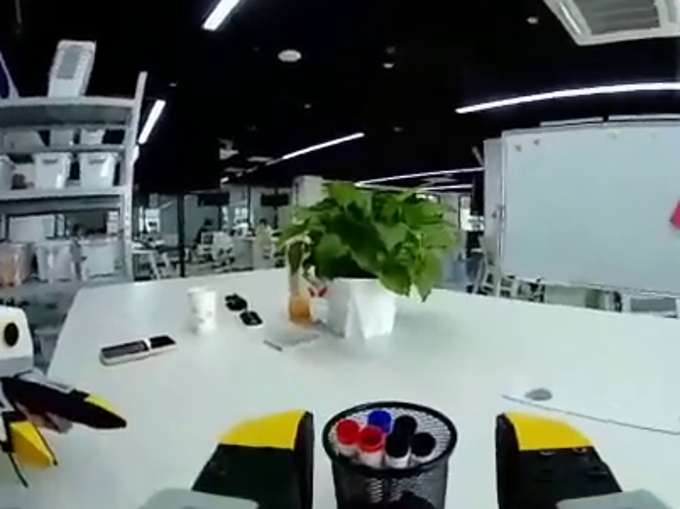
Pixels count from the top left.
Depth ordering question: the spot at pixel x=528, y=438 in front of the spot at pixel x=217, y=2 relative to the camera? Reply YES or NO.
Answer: YES
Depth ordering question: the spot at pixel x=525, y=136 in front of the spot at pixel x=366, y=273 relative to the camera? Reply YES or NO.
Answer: NO
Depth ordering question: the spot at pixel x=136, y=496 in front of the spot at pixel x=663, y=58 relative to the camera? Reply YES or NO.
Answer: YES
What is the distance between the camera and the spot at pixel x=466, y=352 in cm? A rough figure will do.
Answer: approx. 62cm
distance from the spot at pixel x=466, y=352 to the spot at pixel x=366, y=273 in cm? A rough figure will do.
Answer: approx. 25cm
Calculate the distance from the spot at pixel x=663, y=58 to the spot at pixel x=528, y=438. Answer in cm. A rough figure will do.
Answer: approx. 377cm
